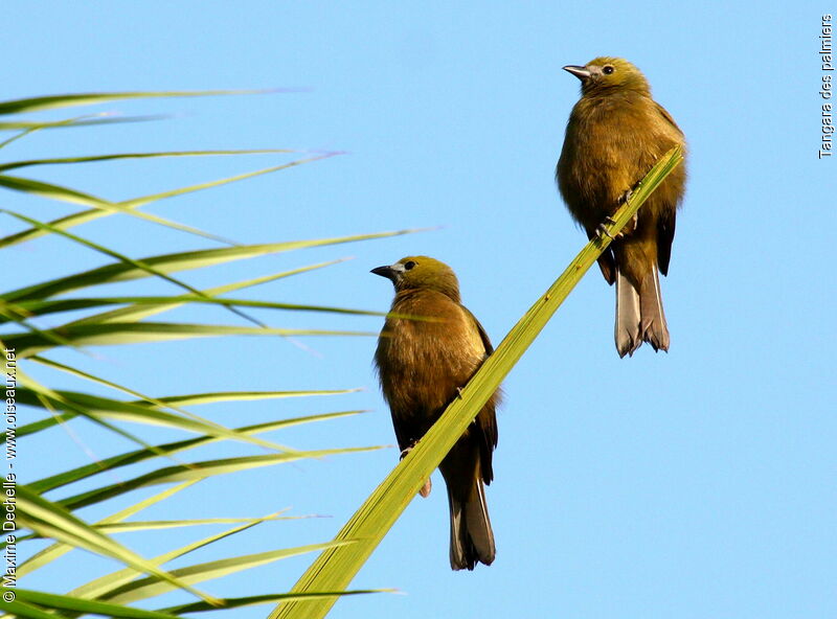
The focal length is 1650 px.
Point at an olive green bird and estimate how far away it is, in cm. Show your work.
Position in the image: (431, 385)
Edges: (409, 256), (475, 564)
Size in the image = sqrt((475 - 409)**2 + (564 - 256)**2) = 315 px
Physical size ~ 16.5 cm
Distance from the camera = focal length * physical size / size in the image = 1650 * 16.5 / 315 = 86.4 cm
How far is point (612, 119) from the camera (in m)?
0.899
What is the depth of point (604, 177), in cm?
88.8
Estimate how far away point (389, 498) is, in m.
0.481
